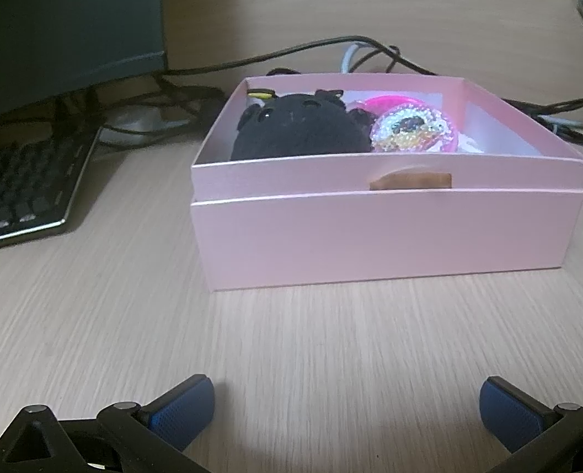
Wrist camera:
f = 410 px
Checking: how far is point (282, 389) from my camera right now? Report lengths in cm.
Approximately 15.4cm.
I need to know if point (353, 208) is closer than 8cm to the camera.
nope
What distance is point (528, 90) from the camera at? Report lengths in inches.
The camera is 16.6in from point (528, 90).
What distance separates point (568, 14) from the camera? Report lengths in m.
About 0.364m from the camera.
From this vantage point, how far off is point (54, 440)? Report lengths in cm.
7.1cm.
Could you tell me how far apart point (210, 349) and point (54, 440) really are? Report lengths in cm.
Close to 10.6cm.
